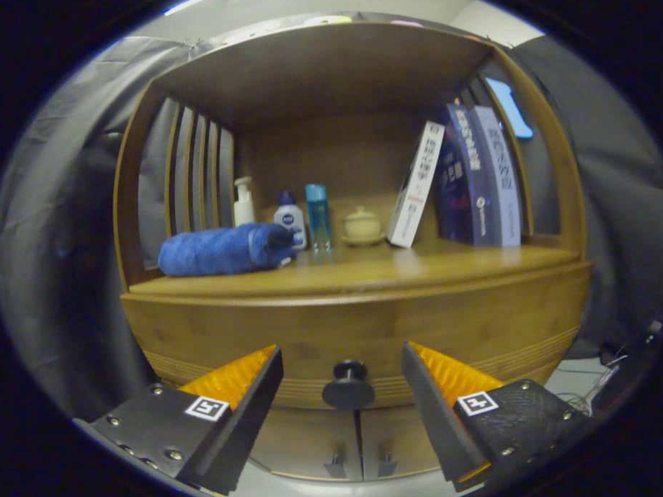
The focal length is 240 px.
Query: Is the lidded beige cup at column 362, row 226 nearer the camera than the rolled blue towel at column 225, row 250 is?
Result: No
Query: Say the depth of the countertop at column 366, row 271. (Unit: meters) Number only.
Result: 0.224
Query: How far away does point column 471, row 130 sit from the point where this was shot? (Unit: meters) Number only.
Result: 0.275
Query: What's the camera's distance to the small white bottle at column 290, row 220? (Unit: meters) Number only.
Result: 0.470
